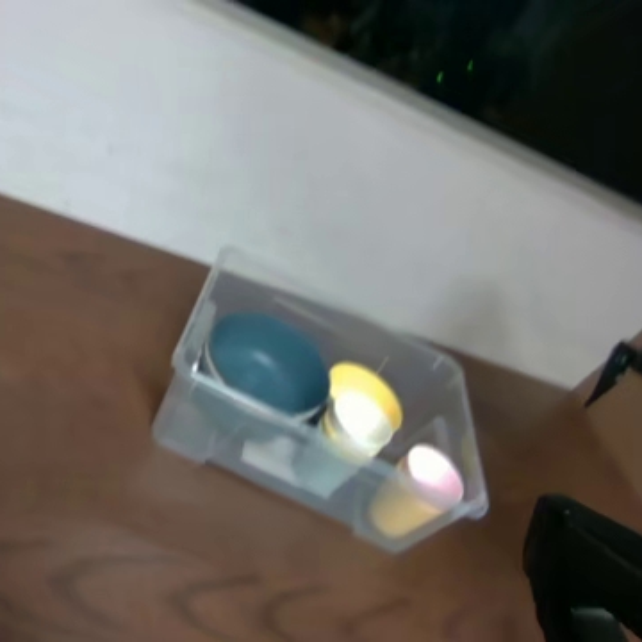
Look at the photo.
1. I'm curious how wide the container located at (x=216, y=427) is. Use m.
Looks like 0.378 m.
